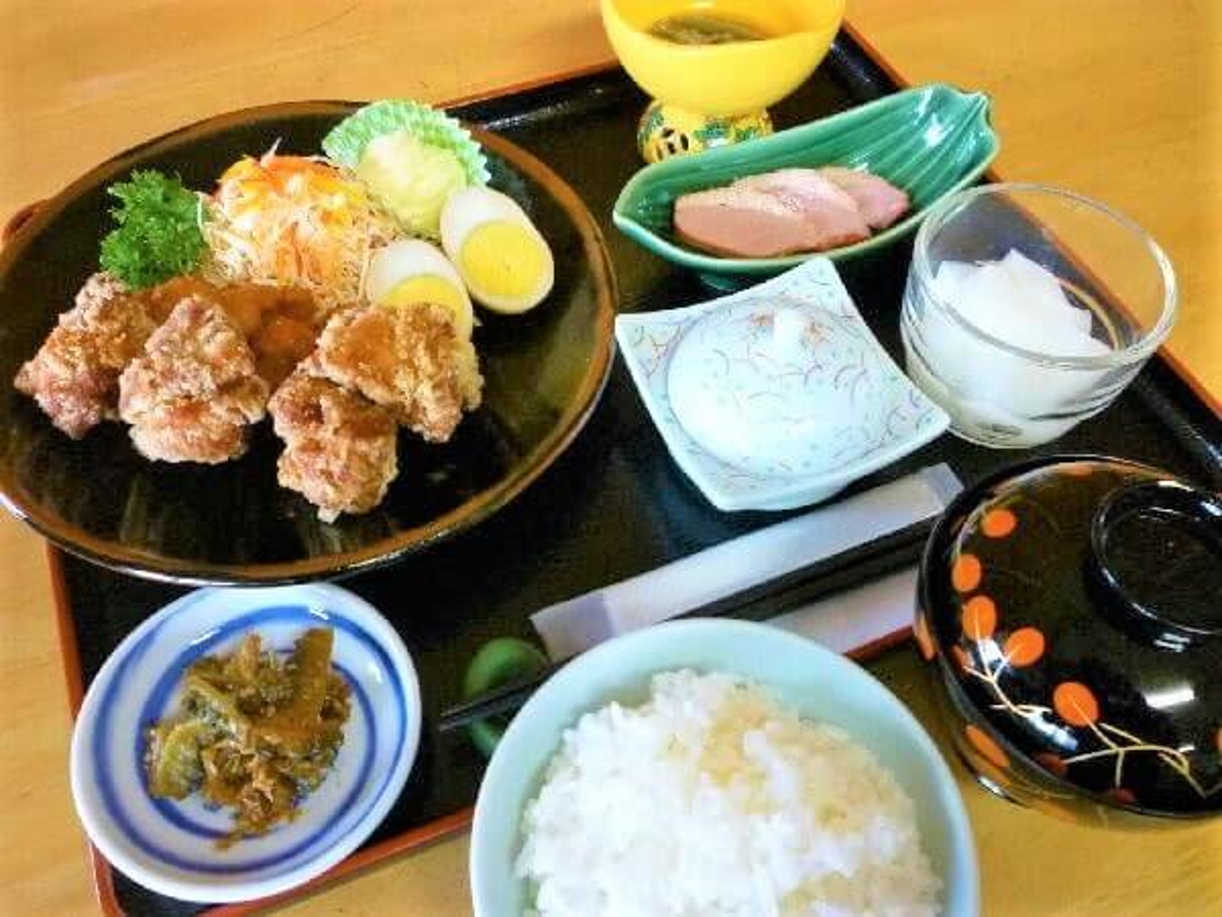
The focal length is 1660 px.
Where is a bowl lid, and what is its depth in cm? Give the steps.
Position in the image: (1088, 624)
Edge pixels: (1011, 469), (1186, 812)
Size in the image = √((1186 − 1011)² + (812 − 469)²) = 385 px
True size ≈ 10.4 cm
Distance = focal length × true size / size in the image = 1660 × 10.4 / 385 = 44.8 cm
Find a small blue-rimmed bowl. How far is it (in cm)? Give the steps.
Position in the image: (194, 826)
Edge pixels: (88, 826), (410, 659)
Size in the image = √((410 − 88)² + (826 − 659)²) = 363 px
True size ≈ 10.7 cm
Distance = focal length × true size / size in the image = 1660 × 10.7 / 363 = 48.9 cm
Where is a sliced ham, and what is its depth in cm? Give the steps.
Position in the image: (787, 212)
Edge pixels: (675, 225), (907, 200)
Size in the image = √((907 − 675)² + (225 − 200)²) = 233 px
True size ≈ 8.7 cm
Distance = focal length × true size / size in the image = 1660 × 8.7 / 233 = 62.0 cm
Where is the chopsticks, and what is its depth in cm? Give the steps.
Position in the image: (736, 608)
Edge pixels: (438, 722), (931, 526)
Size in the image = √((931 − 438)² + (722 − 526)²) = 531 px
True size ≈ 16.6 cm
Distance = focal length × true size / size in the image = 1660 × 16.6 / 531 = 51.9 cm
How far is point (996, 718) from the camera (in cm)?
46.0
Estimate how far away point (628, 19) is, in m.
0.66
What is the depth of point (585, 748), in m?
0.47
